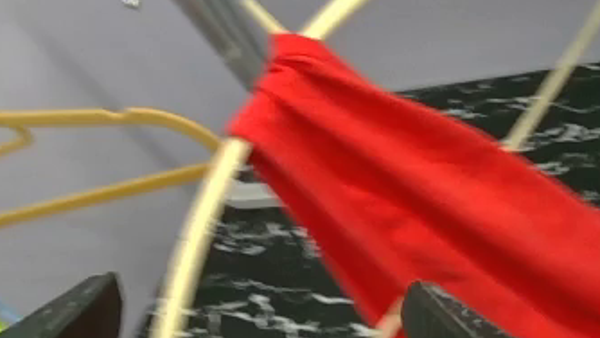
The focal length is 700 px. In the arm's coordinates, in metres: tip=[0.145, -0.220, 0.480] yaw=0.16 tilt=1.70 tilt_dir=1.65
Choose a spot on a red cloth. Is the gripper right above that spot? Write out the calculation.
Red cloth: at (405, 195)
Spot straight below the gripper: below the picture
Error right in the picture ≈ 0.013 m
Error up in the picture ≈ 0.112 m
Picture right, in the arm's axes = (cos(yaw), sin(yaw)) = (cos(0.16), sin(0.16)) = (0.987, 0.159)
Picture up, in the arm's axes = (-sin(yaw), cos(yaw)) = (-0.159, 0.987)
Move = error right × picture right + error up × picture up = 0.013 × (0.987, 0.159) + 0.112 × (-0.159, 0.987) = (-0.005, 0.113) m
New position = tip + move = (0.145, -0.220) + (-0.005, 0.113) = (0.140, -0.107) m
Distance to move = √((-0.005)² + 0.113²) = 0.113 m
Lined up (within 0.02 m)? 0.113 ≥ 0.02, so no
